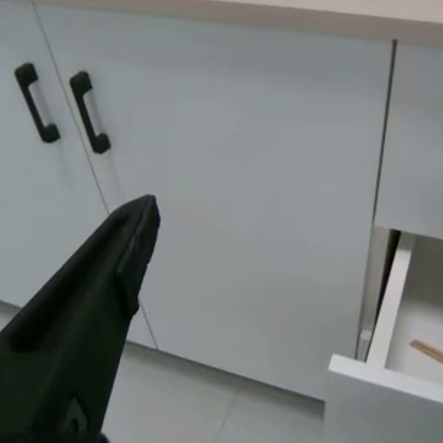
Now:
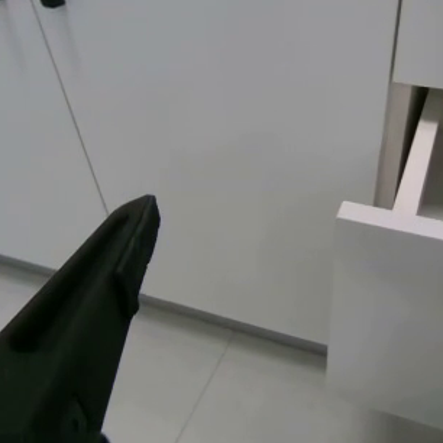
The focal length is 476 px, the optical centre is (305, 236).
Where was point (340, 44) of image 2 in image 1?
[333, 197]
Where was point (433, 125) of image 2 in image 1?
[407, 253]
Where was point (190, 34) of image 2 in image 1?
[213, 178]
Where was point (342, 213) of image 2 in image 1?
[332, 365]
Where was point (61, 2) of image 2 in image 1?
[107, 147]
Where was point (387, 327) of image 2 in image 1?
[366, 432]
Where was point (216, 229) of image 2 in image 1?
[230, 310]
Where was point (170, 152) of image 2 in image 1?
[192, 254]
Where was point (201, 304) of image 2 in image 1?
[215, 363]
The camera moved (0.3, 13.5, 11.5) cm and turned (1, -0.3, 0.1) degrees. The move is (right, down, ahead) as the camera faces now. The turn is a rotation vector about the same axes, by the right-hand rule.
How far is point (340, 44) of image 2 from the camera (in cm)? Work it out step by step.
Same point in image 1: (333, 197)
Lens distortion: small
Without the rotation = (333, 197) rotated by (-1, 0.3, -0.1) degrees = (335, 205)
Parallax in y = 205 - 44 = 161 px
Pixels from centre = 205 - 236 = -31 px
Depth = (focal length · move down - pixels from centre · move ahead) / parallax = (476 · 13.5 - (-31) · 11.5) / 161 = (6426 - (-356.5)) / 161 = 6782.5 / 161 = 42.1 cm
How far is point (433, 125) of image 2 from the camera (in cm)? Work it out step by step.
Same point in image 1: (407, 253)
Lens distortion: small
Without the rotation = (407, 253) rotated by (-1, 0.3, -0.1) degrees = (410, 261)
Parallax in y = 261 - 125 = 136 px
Pixels from centre = 261 - 236 = 25 px
Depth = (focal length · move down - pixels from centre · move ahead) / parallax = (476 · 13.5 - 25 · 11.5) / 136 = (6426 - 287.5) / 136 = 6138.5 / 136 = 45.1 cm
